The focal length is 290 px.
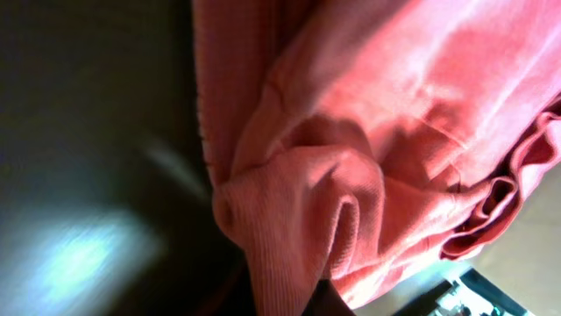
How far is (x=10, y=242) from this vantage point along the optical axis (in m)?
0.059

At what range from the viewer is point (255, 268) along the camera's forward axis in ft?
0.222

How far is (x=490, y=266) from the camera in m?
0.844

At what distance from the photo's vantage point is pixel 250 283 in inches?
2.59

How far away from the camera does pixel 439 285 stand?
1.920 ft

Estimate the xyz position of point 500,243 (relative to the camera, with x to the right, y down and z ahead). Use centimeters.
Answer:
(64.4, 25.1, 83.4)

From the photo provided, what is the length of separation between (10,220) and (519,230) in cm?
106.8

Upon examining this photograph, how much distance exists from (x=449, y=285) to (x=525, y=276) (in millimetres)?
374

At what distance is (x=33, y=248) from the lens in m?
0.063

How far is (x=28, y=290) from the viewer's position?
0.068m

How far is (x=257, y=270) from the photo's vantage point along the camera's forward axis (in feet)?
0.221

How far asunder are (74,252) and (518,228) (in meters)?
1.053

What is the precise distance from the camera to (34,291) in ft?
0.226

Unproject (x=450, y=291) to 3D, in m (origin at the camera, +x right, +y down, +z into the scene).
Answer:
(0.356, 0.283, 0.599)

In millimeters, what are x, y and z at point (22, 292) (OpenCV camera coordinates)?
(-62, 32, 67)
